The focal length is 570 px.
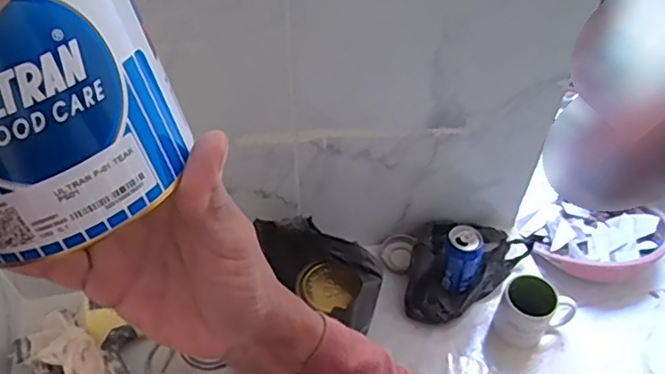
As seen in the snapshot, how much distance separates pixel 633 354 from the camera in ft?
5.389

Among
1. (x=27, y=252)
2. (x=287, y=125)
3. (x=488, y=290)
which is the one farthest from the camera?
(x=488, y=290)

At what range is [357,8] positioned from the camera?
81.0 centimetres

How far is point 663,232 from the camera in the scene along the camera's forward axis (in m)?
1.793

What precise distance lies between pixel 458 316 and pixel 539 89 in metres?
0.385

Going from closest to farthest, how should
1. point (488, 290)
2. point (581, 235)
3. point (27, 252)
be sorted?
point (27, 252)
point (488, 290)
point (581, 235)

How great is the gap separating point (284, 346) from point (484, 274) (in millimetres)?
717

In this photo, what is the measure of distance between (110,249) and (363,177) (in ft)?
2.107

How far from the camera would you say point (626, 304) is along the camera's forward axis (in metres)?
1.772

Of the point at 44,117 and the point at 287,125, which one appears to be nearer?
the point at 44,117

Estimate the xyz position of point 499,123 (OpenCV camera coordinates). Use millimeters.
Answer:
(284, -108, 964)

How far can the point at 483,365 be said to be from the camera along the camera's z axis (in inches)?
35.30

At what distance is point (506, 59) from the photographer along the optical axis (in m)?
0.867

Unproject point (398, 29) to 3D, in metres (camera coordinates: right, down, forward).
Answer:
(0.091, -0.218, 0.784)

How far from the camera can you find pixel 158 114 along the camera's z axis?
0.762 feet

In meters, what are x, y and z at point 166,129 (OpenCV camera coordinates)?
(-0.070, -0.024, 0.238)

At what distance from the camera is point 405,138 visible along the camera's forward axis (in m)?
0.877

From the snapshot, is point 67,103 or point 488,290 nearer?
point 67,103

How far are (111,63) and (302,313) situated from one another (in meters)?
0.181

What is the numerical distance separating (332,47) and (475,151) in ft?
1.076

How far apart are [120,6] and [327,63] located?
0.687m

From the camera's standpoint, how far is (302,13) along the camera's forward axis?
2.822 ft

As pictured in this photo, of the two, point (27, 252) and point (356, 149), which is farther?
point (356, 149)
